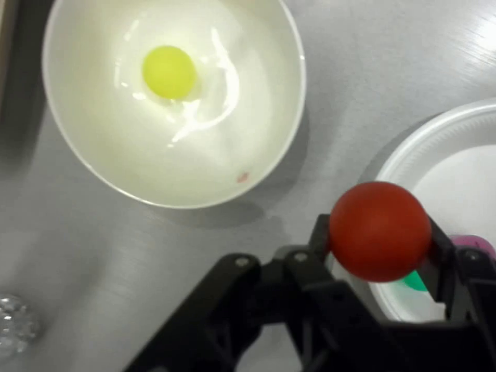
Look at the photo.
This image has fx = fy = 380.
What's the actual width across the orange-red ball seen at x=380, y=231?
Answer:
~4 cm
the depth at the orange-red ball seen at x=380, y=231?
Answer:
~14 cm
